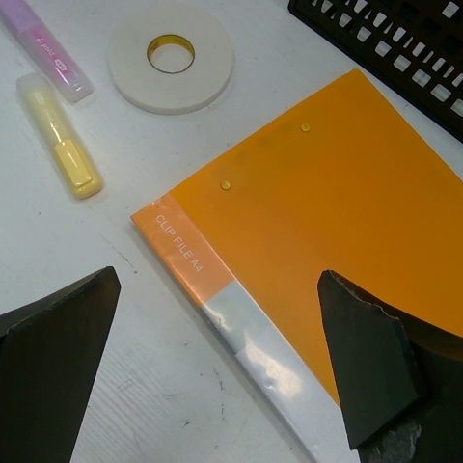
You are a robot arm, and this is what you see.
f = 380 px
1. In a Cartesian frame with y pointing up over the image, would subtracting the y of the yellow highlighter at (47, 115) from the y of the pink highlighter at (39, 42) give a negative or positive number?
positive
2. In the camera's view, should the gripper head right or left to get from the pink highlighter at (39, 42) to the tape roll?
right
3. Putting the tape roll and the pink highlighter at (39, 42) in a lunchbox without changing their sideways order in the image, on which side does the pink highlighter at (39, 42) end up: right or left?
left
4. Looking through the wrist camera, on which side of the gripper would you not find the yellow highlighter at (47, 115): right or left?
right
5. If the photo were read like a map with north at the top, which of the pink highlighter at (39, 42) or the yellow highlighter at (47, 115) would be further north?
the pink highlighter
6. If the next step is grabbing the yellow highlighter at (47, 115), which way, left or right in the camera image, should the gripper head?
left
